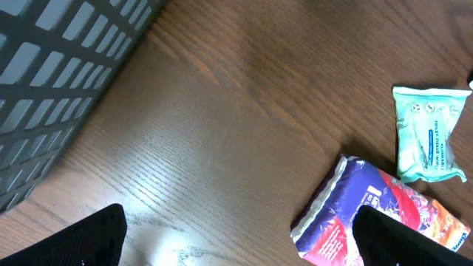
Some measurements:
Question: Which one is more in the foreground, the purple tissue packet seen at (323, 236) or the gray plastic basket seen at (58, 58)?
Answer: I'd say the gray plastic basket.

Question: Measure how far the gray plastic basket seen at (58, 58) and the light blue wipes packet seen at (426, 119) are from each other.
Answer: Around 38.0 centimeters, point to point.

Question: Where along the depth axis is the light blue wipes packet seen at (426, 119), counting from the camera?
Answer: It's about 29.2 centimeters away.

